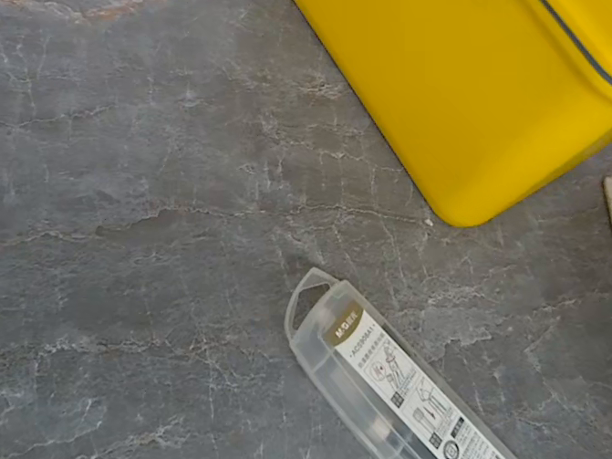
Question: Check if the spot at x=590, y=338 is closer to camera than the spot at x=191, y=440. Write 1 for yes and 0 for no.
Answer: 0

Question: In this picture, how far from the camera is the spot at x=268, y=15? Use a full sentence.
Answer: The spot at x=268, y=15 lies at roughly 13.9 inches from the camera.

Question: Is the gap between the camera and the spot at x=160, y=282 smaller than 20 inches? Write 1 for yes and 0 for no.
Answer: 1

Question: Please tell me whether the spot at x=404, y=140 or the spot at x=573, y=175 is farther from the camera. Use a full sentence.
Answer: As for the spot at x=404, y=140 and the spot at x=573, y=175, the farther away is the spot at x=573, y=175.

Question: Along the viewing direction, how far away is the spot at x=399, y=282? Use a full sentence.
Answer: The depth of the spot at x=399, y=282 is 12.4 inches.

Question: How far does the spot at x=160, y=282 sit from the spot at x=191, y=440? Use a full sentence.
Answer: The spot at x=191, y=440 and the spot at x=160, y=282 sit about 2.4 inches from each other.

